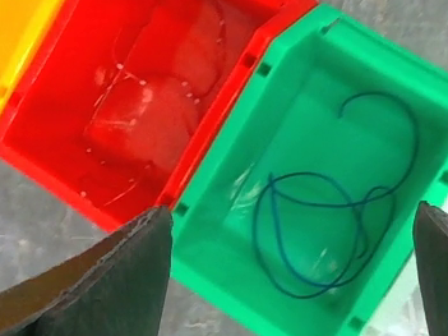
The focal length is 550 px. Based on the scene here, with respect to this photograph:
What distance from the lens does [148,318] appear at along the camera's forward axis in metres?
0.13

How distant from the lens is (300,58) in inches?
12.56

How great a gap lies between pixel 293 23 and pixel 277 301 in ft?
0.53

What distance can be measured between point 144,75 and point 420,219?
291mm

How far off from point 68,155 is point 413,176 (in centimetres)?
22.5

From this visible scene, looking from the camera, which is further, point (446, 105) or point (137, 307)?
point (446, 105)

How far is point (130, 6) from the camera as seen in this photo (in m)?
0.37

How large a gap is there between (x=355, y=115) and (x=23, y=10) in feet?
0.85

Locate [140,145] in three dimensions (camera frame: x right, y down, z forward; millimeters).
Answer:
(-57, -17, 398)

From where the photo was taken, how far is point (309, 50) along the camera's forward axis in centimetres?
32.5

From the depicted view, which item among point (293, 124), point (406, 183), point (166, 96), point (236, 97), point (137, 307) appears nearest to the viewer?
point (137, 307)

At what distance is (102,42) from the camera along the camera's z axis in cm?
36.8

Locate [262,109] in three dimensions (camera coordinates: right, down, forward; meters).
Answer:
(0.022, -0.033, 0.311)

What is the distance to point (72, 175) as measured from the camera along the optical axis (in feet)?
1.12

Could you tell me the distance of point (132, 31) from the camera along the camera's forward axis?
389 mm

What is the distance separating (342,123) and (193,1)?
0.14 m

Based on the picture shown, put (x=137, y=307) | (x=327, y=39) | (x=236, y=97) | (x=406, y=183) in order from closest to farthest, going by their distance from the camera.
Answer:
(x=137, y=307), (x=236, y=97), (x=327, y=39), (x=406, y=183)

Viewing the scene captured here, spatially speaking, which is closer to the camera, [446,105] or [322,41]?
[446,105]

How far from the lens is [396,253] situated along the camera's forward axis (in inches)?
10.76

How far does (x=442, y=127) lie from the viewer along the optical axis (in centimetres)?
31.9

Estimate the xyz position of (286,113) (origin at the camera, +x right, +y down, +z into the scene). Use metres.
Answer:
(0.043, -0.037, 0.366)

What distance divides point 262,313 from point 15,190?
0.745 ft

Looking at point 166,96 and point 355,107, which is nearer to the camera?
point 355,107
